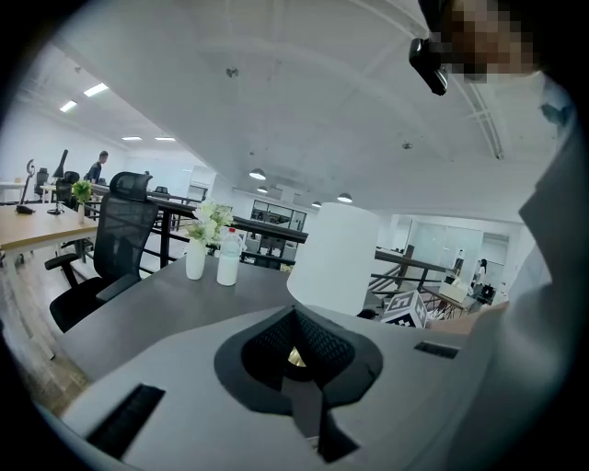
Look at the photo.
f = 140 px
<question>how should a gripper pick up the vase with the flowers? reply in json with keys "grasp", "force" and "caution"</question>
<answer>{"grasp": "around the body of the vase, below the flowers", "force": "gentle but firm", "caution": "keep it upright and don't crush the flowers"}</answer>
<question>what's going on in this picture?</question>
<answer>it's a fisheye view of a bright open office, with a grey desk holding a vase of flowers, a bottle and a white tapered cylinder, and a black mesh chair beside it.</answer>
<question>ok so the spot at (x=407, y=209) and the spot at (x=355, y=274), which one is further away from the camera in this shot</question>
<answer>The spot at (x=407, y=209) is further.</answer>
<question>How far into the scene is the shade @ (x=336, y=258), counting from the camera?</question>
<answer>That's 0.22 m.</answer>
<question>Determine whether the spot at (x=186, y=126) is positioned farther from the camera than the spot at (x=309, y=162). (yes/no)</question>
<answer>no</answer>
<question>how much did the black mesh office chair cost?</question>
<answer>can't tell from the photo</answer>
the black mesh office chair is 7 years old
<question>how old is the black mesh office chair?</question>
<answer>7 years</answer>
